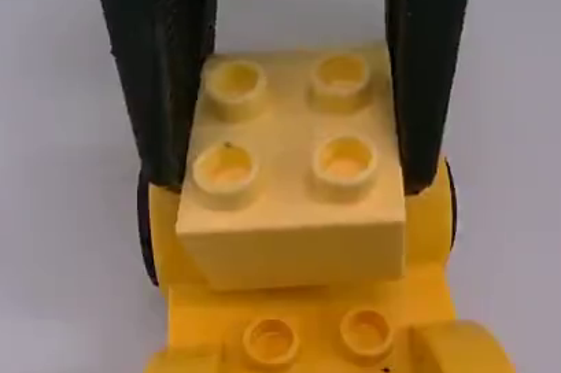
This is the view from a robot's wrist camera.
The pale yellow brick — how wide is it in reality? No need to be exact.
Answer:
Around 31 millimeters
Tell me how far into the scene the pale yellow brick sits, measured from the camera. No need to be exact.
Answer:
Around 77 millimeters
